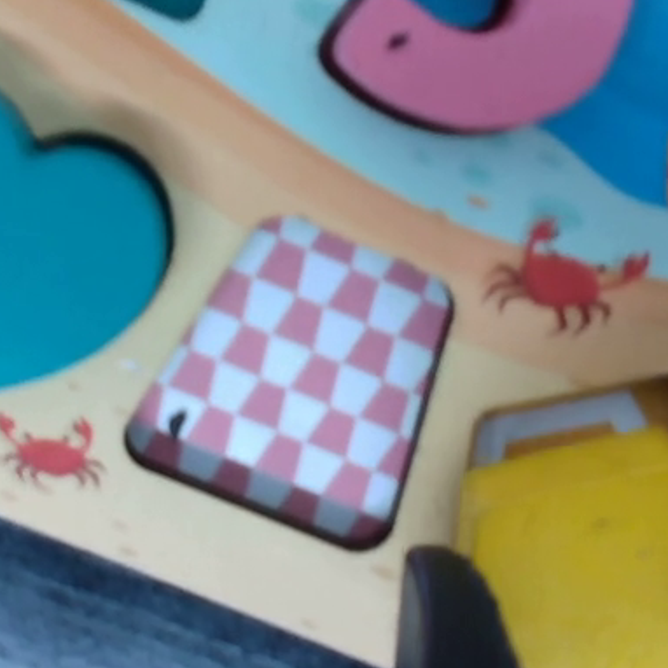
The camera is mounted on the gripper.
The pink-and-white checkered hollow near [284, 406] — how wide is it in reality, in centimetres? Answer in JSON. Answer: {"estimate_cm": 2.4}
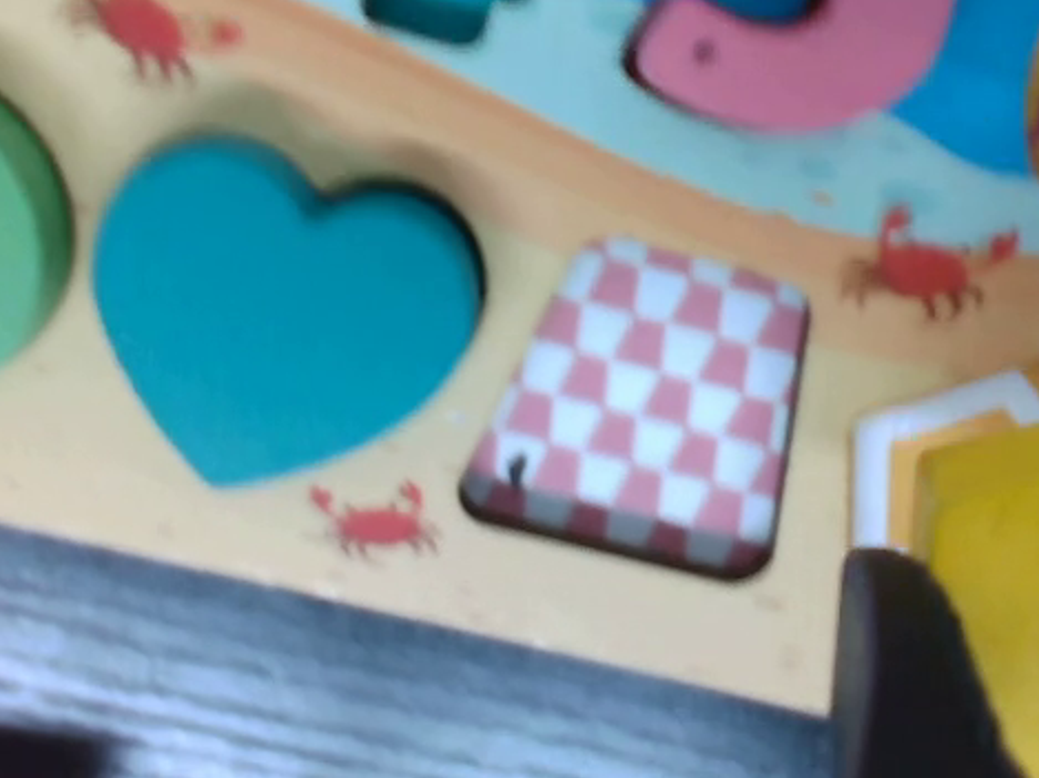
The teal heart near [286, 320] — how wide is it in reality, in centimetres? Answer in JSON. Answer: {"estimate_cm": 2.7}
